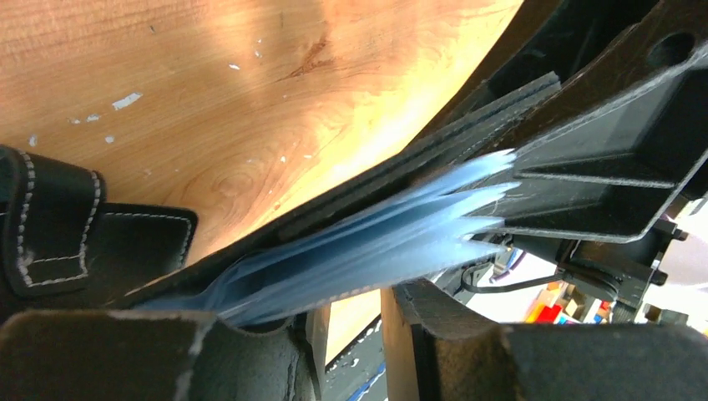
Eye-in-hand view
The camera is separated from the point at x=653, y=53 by 87 mm.
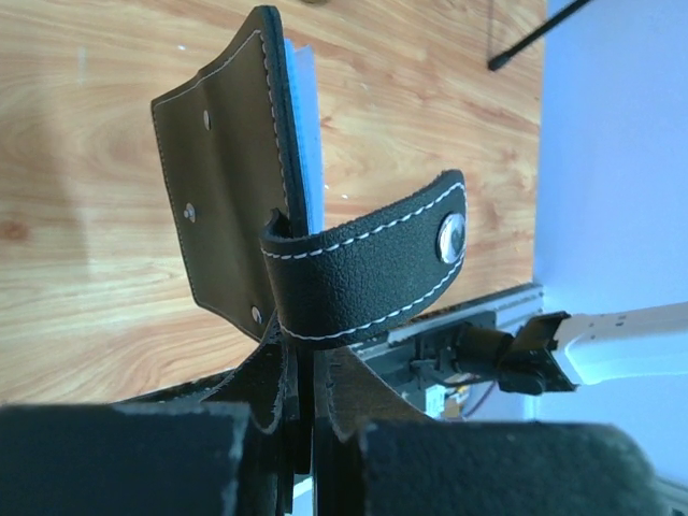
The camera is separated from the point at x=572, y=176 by 797 mm.
